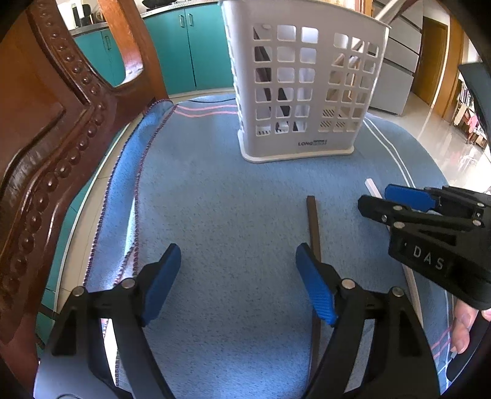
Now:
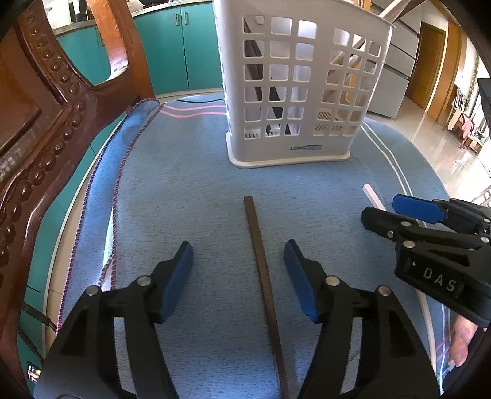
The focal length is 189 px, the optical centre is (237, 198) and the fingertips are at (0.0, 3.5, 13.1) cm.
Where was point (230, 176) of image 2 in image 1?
[244, 170]
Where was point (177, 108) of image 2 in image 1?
[190, 108]
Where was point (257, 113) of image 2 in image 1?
[267, 112]
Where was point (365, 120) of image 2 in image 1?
[368, 116]
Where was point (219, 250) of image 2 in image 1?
[236, 236]
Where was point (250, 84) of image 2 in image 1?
[260, 86]
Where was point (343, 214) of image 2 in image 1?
[348, 203]
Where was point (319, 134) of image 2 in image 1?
[324, 130]
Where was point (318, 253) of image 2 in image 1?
[325, 239]
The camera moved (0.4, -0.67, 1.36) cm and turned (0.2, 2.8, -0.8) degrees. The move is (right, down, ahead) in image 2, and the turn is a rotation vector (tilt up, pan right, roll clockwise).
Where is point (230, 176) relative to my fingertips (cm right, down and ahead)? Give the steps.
Same point in image 1: (244, 170)
Lens distortion: small
With the camera's turn undone = (244, 170) rotated by (-0.2, -2.8, 0.8) degrees = (235, 171)
Shift in x = 235 - 230 = 5 px, too small to triangulate
Depth by eye ~ 16.4 cm
Right of the camera = (x - centre x) * depth / focal length = (230 - 237) * 16.4 / 189 = -0.6 cm
Down from the camera = (y - centre y) * depth / focal length = (176 - 198) * 16.4 / 189 = -1.9 cm
Offset = (right, down, depth) - fingertips = (-0.6, -1.9, 16.4) - (0.0, 3.5, 13.1) = (-0.6, -5.4, 3.3) cm
Between the fingers? no
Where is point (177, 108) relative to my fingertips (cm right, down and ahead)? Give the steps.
Same point in image 1: (190, 108)
Lens distortion: too large to triangulate
Depth by eye ~ 21.6 cm
Right of the camera ~ -7.7 cm
Down from the camera ~ -11.6 cm
Offset = (right, down, depth) - fingertips = (-7.7, -11.6, 21.6) - (0.0, 3.5, 13.1) = (-7.7, -15.1, 8.5) cm
Between the fingers? no
